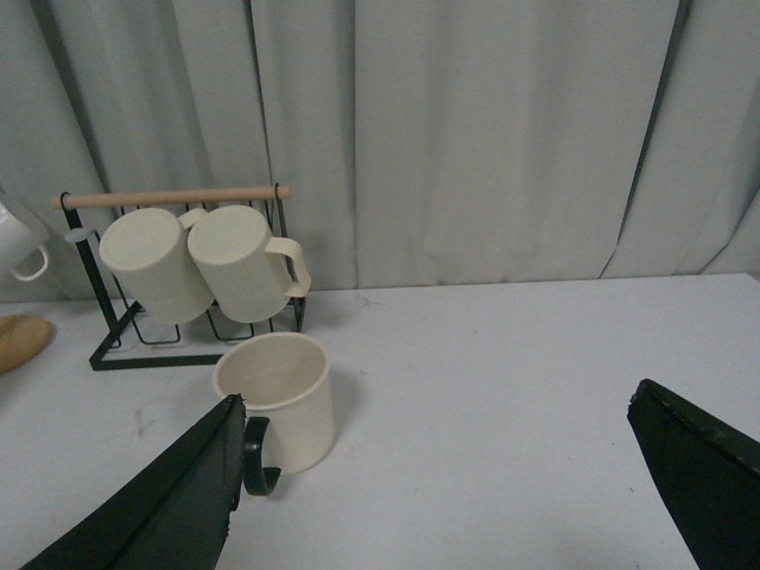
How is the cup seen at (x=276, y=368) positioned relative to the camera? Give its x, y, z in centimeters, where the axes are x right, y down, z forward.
(-9.6, 7.2, 43.5)

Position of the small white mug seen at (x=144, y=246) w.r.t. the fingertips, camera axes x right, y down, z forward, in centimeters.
(-22.2, -6.3, 32.7)

